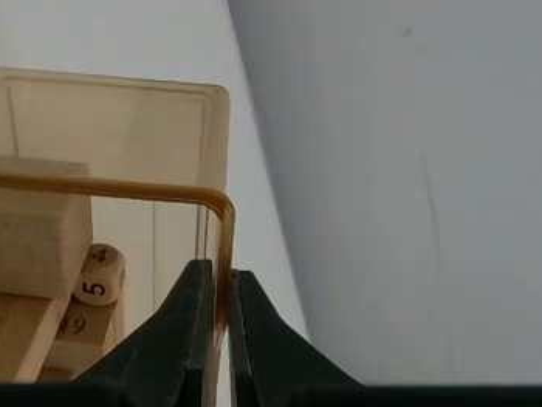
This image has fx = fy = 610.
> Point (59, 226) from point (517, 220), distance? Answer in cm. Answer in a sentence.
The distance is about 59.1 cm.
> Point (375, 192) or point (98, 36), farther from camera? Answer in a sentence.
My answer is point (375, 192).
> Which is further off, point (270, 285) or point (164, 378)? Answer in a sentence.
My answer is point (270, 285).
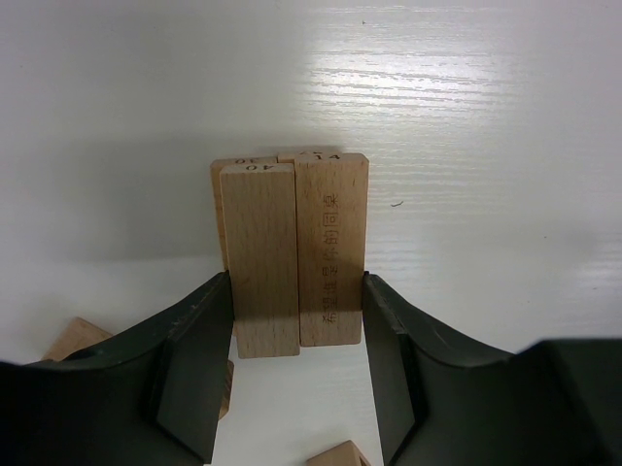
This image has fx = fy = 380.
> Point (85, 447) from point (457, 168), distance? Answer in cm. Answer in a sentence.
The distance is about 15.3 cm.
> Point (340, 430) or point (448, 160), farther from camera? Answer in a sentence.
My answer is point (340, 430).
> Which is further off, point (85, 447) or point (33, 321)? Answer in a sentence.
My answer is point (33, 321).
